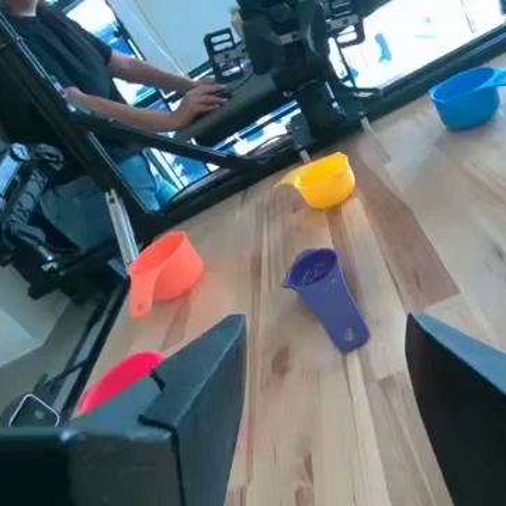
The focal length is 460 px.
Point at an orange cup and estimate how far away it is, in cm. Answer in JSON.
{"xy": [169, 267], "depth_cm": 55.7}
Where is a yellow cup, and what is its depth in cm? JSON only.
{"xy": [322, 180], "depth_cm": 58.3}
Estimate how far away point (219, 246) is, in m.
0.635
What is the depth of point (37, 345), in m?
3.072
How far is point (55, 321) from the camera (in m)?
3.248
